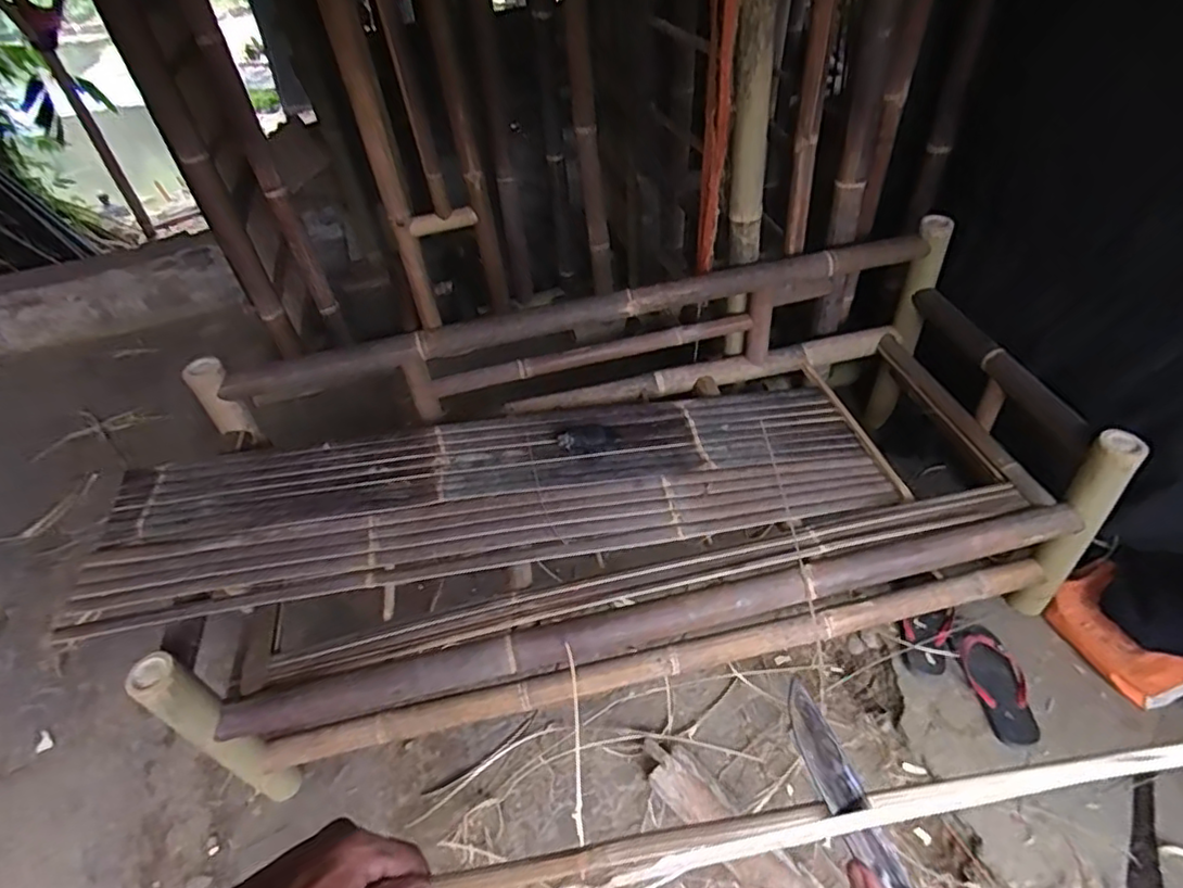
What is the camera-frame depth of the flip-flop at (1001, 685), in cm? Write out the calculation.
Edge pixels: (969, 626), (1028, 745)
Real size across the line of sight ≈ 26.7 cm
Apparent size = √((1028 - 969)² + (745 - 626)²) = 133 px
Focal length ≈ 660 px
Distance = focal length × real size / apparent size = 660 × 26.7 / 133 = 132.5 cm
